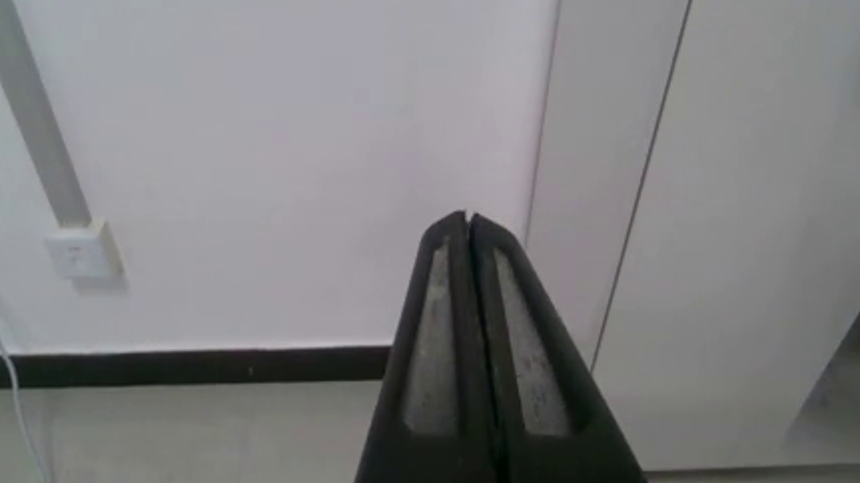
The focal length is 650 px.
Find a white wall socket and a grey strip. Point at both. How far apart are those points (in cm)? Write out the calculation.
White wall socket: at (82, 246), depth: about 69.8 cm
Grey strip: at (42, 148), depth: about 63.9 cm
Gap across the image: about 9.6 cm
Depth gap = 69.8 - 63.9 = 5.9 cm
Distance = sqrt(gap across the image^2 + depth gap^2) = sqrt(9.6^2 + 5.9^2) = 11.3 cm
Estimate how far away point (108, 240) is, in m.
0.715
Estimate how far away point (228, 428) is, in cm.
82.1
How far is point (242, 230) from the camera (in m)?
0.726
